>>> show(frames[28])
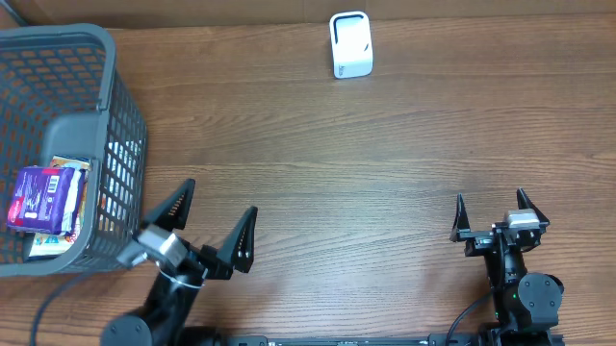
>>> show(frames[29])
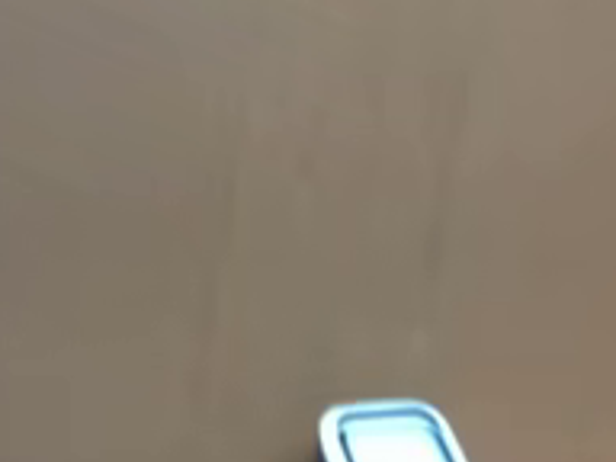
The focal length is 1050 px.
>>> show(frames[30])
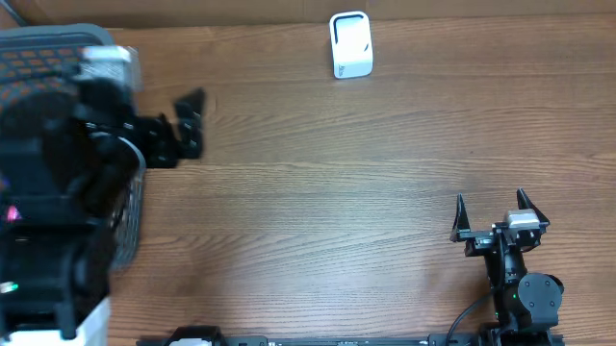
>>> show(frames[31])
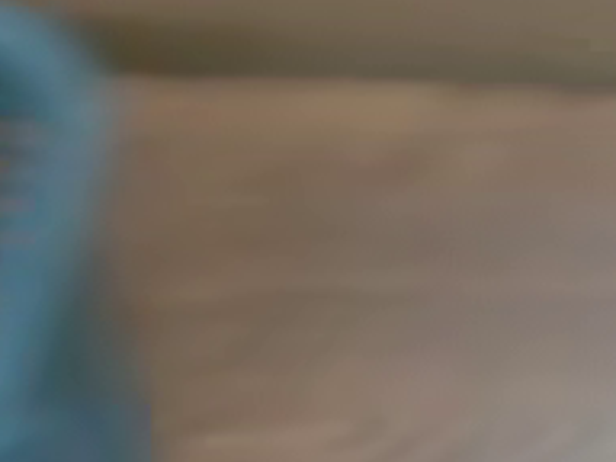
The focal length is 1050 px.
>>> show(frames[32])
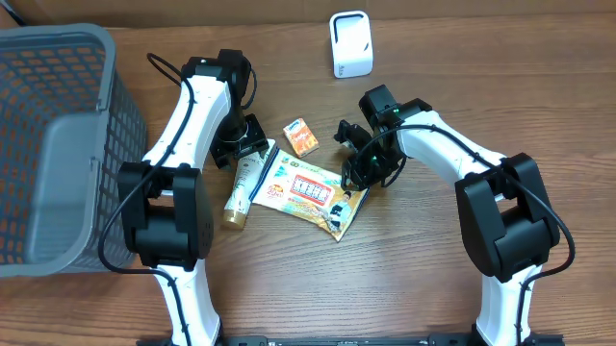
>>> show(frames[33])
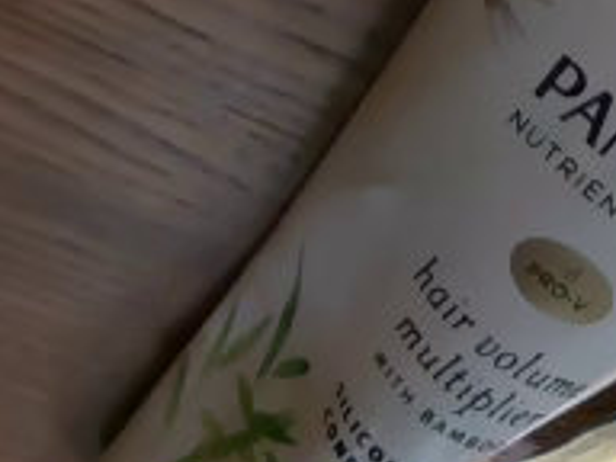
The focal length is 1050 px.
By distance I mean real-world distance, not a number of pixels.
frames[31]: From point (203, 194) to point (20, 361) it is 38 centimetres.
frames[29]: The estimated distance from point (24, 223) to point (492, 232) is 30 centimetres.
